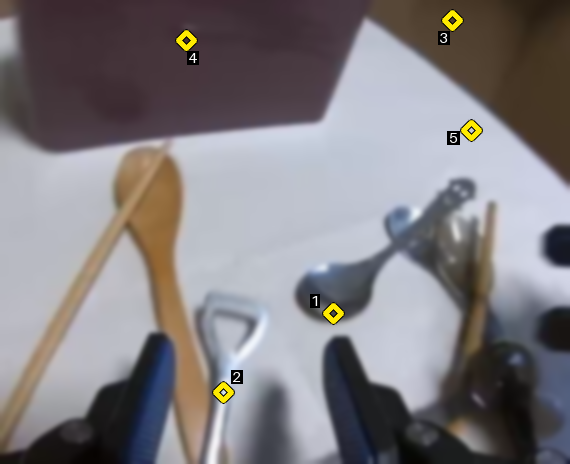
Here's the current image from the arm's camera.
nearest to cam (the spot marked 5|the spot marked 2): spot marked 2
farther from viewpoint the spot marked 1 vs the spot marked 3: spot marked 3
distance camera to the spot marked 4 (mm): 187
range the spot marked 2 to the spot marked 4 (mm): 149
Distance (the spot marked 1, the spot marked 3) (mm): 593
